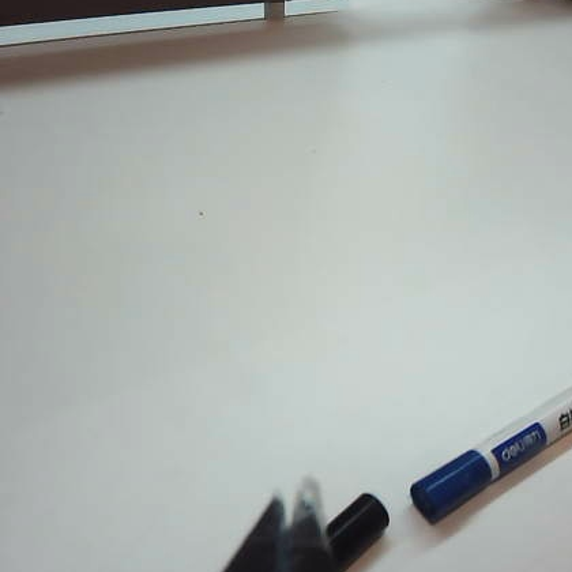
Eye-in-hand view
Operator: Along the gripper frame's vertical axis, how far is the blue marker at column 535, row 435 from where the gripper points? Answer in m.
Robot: 0.106 m down.
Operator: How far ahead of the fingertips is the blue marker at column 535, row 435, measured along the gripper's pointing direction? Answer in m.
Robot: 0.133 m.
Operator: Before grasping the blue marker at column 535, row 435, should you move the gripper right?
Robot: Yes.
